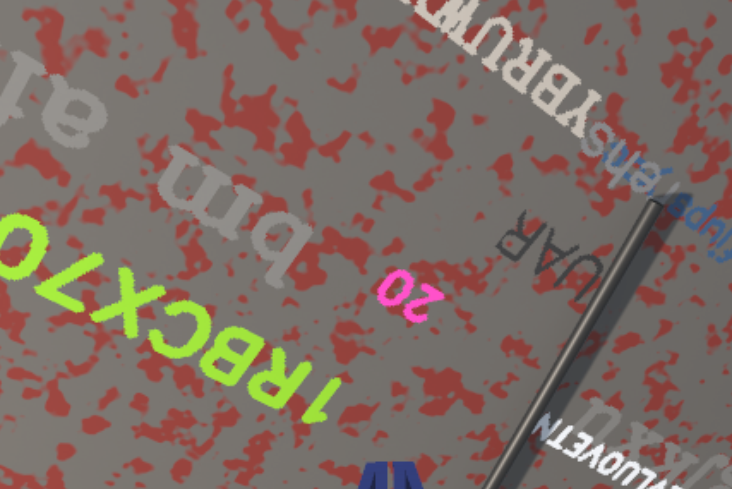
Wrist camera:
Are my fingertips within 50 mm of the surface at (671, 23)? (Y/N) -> N
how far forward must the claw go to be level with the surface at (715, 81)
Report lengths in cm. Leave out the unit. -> 7.3
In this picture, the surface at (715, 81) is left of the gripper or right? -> right
